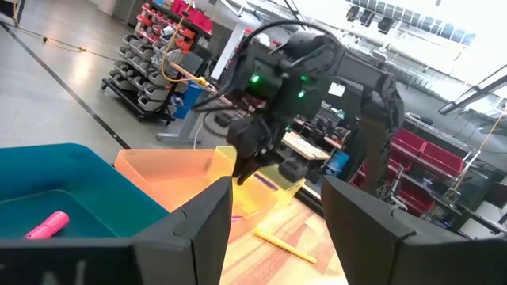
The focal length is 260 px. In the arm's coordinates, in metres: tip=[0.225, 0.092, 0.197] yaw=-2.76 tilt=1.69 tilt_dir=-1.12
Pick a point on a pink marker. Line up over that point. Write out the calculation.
Pink marker: at (57, 221)
Going straight down, the gripper lands: below the image
Offset right in the image ~ -0.138 m
Offset up in the image ~ 0.139 m
Image right, in the arm's axes = (cos(yaw), sin(yaw)) = (cos(-2.76), sin(-2.76)) = (-0.928, -0.372)
Image up, in the arm's axes = (-sin(yaw), cos(yaw)) = (0.372, -0.928)
Move = offset right * image right + offset up * image up = -0.138 * (-0.928, -0.372) + 0.139 * (0.372, -0.928) = (0.180, -0.078) m
Goal = tip + move = (0.225, 0.092) + (0.180, -0.078) = (0.405, 0.014) m
Distance to move = sqrt(0.180**2 + (-0.078)**2) = 0.196 m
Lined up already (within 0.02 m)? 0.196 >= 0.02, so no
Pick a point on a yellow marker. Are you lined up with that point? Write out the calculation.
Yellow marker: at (270, 237)
Going straight down, the gripper lands: below the image
Offset right in the image ~ 0.136 m
Offset up in the image ~ 0.334 m
Image right, in the arm's axes = (cos(yaw), sin(yaw)) = (cos(-2.76), sin(-2.76)) = (-0.928, -0.372)
Image up, in the arm's axes = (-sin(yaw), cos(yaw)) = (0.372, -0.928)
Move = offset right * image right + offset up * image up = 0.136 * (-0.928, -0.372) + 0.334 * (0.372, -0.928) = (-0.002, -0.361) m
Goal = tip + move = (0.225, 0.092) + (-0.002, -0.361) = (0.223, -0.269) m
Distance to move = sqrt((-0.002)**2 + (-0.361)**2) = 0.361 m
Lined up (within 0.02 m)? 0.361 >= 0.02, so no
